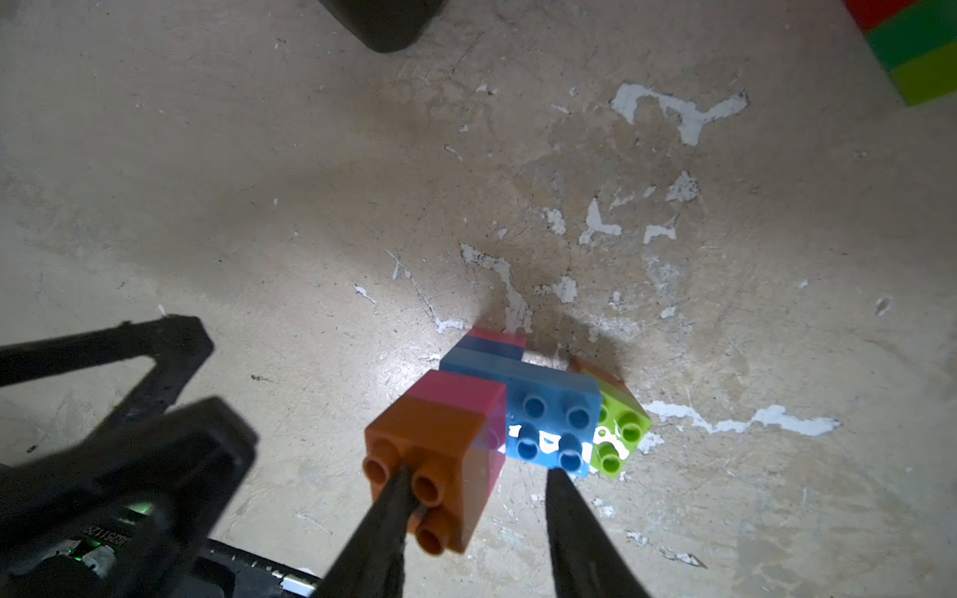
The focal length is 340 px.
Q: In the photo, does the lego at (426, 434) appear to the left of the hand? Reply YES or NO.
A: YES
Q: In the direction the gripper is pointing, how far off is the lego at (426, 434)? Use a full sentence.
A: The gripper's remaining advance to be level with the lego at (426, 434) is 0.6 centimetres.
